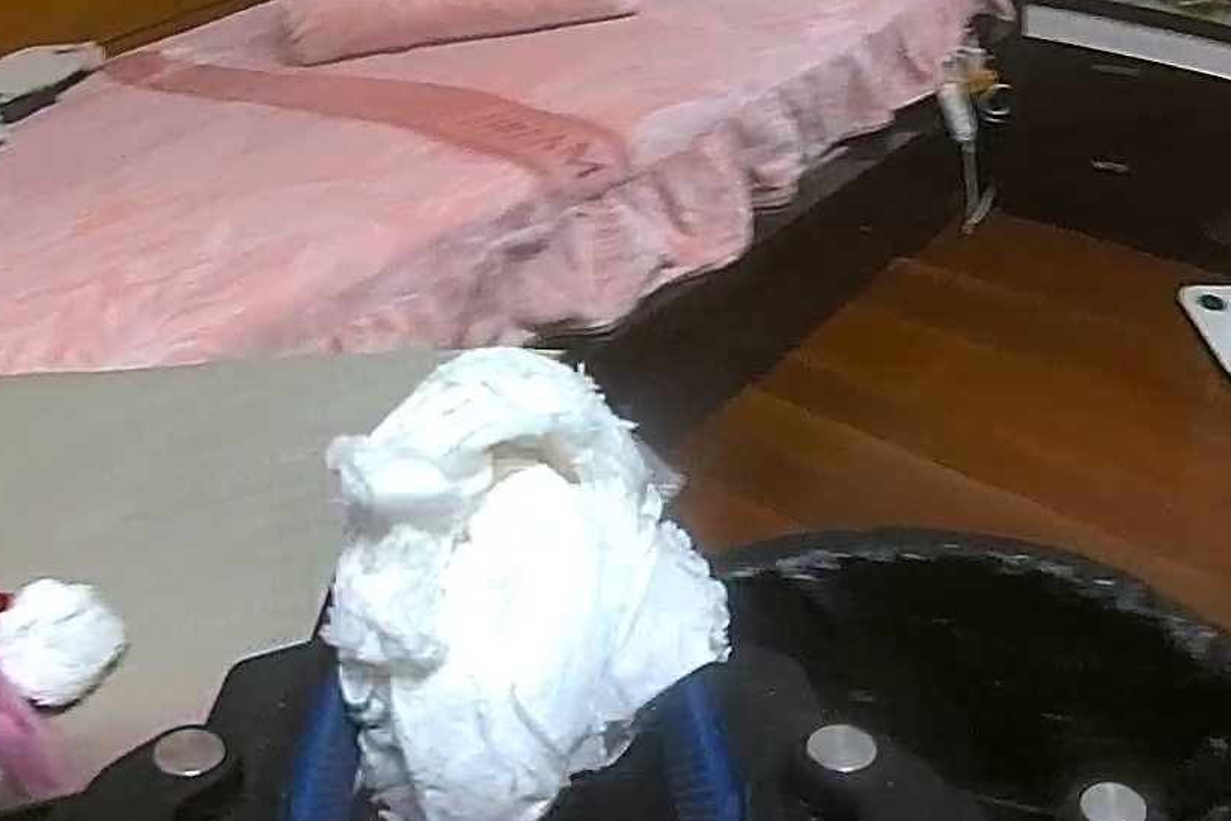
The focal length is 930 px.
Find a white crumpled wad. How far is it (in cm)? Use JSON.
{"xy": [520, 609], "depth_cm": 9.6}
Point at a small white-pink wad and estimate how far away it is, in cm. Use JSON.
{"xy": [53, 647], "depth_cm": 34.1}
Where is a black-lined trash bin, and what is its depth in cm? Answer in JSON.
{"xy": [1191, 714], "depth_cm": 24.6}
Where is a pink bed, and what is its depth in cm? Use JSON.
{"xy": [437, 172], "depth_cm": 98.4}
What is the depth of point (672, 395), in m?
1.175
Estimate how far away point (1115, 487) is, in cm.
99.9
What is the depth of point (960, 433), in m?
1.154
